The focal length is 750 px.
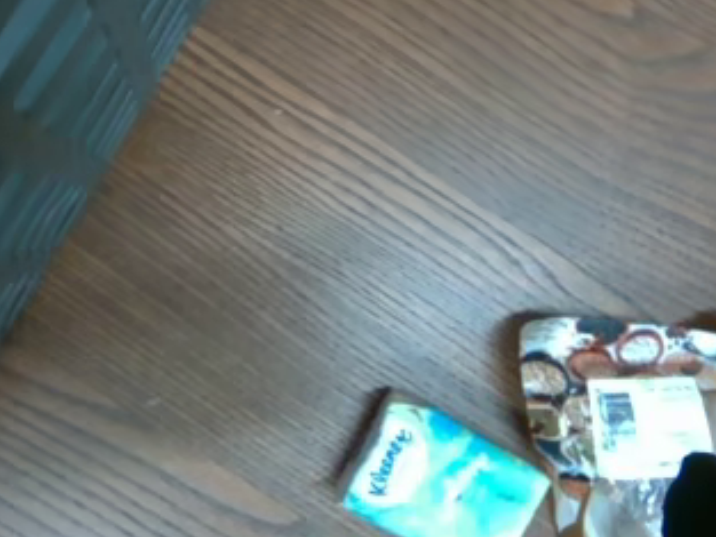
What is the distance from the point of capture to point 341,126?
0.339 meters

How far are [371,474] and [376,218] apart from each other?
11.1 centimetres

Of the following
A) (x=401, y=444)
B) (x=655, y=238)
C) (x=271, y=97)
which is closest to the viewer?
(x=401, y=444)

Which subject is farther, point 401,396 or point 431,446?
point 401,396

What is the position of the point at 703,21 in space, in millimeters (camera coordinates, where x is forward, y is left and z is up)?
(361, -166, 120)

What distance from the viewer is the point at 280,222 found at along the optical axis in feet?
1.100

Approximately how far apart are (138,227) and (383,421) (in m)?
0.136

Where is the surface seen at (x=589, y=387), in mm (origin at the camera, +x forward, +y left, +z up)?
(321, -96, -49)

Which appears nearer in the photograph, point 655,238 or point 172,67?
point 172,67

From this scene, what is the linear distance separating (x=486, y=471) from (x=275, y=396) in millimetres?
96

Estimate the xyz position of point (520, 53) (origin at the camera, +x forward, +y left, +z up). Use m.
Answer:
(0.349, -0.076, 0.101)

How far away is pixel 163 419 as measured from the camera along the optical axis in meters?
0.330

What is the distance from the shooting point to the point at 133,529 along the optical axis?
12.95 inches

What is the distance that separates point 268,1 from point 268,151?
70mm

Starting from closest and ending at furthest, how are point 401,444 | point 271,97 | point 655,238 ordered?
point 401,444 → point 271,97 → point 655,238

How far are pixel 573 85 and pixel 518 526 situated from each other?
20.0 cm

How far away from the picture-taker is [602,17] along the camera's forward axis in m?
0.355

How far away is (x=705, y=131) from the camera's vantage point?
36.2 centimetres

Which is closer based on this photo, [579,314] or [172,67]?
[172,67]

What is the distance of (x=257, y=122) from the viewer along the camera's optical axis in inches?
13.13

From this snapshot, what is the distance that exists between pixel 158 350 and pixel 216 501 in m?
0.072

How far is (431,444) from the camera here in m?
0.314

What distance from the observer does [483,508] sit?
0.319 m
